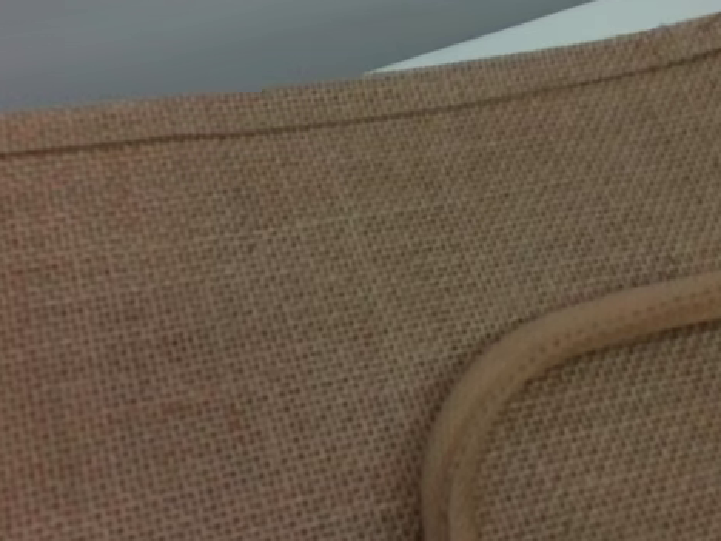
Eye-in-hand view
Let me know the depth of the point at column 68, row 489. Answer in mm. 201 millimeters.
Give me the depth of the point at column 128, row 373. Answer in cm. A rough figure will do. 22 centimeters.
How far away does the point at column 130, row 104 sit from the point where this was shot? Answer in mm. 250 millimeters.
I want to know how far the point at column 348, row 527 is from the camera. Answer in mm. 204 millimeters.
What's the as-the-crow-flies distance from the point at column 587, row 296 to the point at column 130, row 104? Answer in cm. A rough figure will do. 13 centimeters.
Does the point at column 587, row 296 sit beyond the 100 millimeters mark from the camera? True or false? True.
